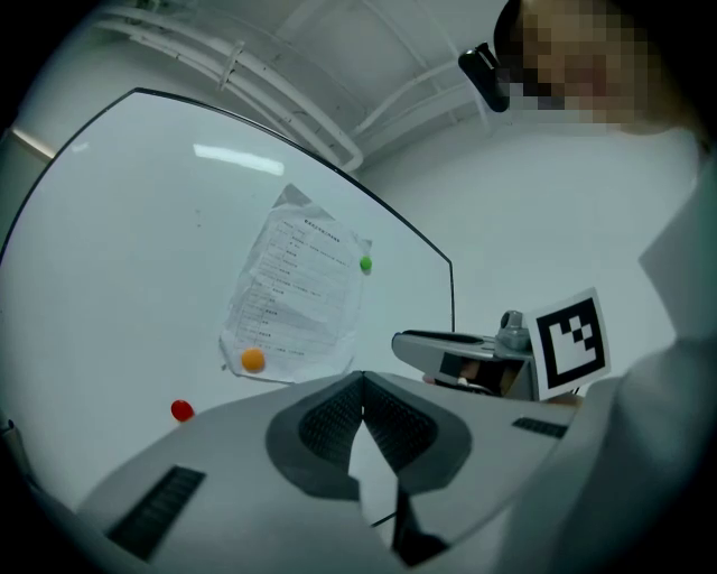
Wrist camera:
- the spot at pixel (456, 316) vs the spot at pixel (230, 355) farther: the spot at pixel (456, 316)
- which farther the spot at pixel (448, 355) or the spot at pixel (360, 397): the spot at pixel (448, 355)
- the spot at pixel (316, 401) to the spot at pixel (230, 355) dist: 0.19 m
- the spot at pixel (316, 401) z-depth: 0.06 m
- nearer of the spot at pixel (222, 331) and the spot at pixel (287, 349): the spot at pixel (222, 331)
